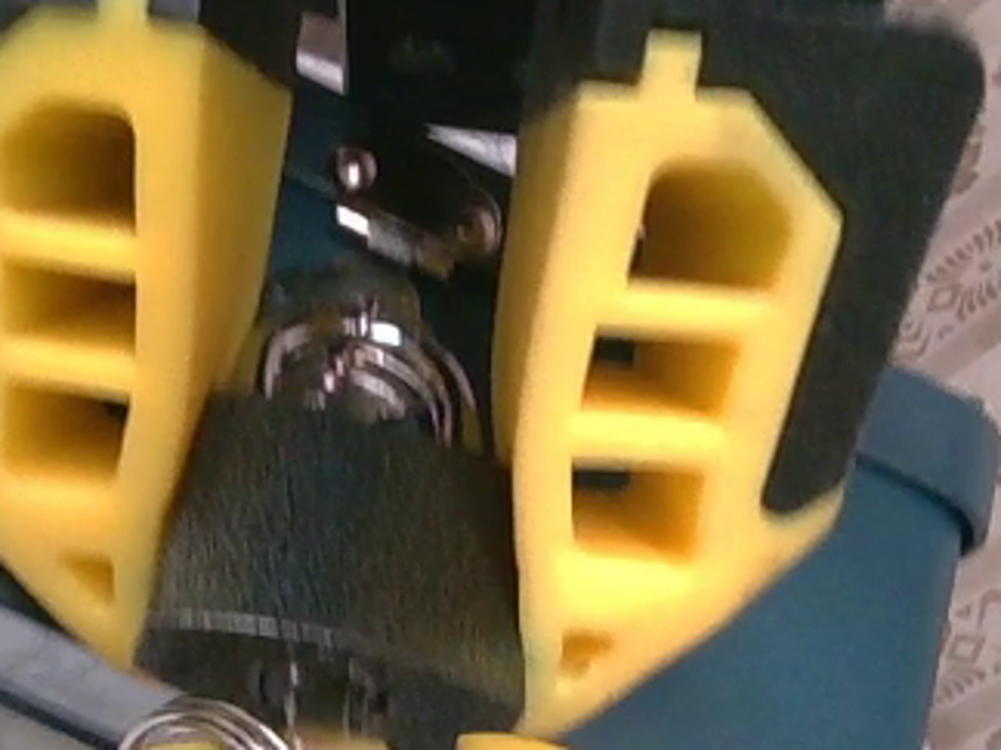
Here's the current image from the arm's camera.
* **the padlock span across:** 32 mm
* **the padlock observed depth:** 102 mm
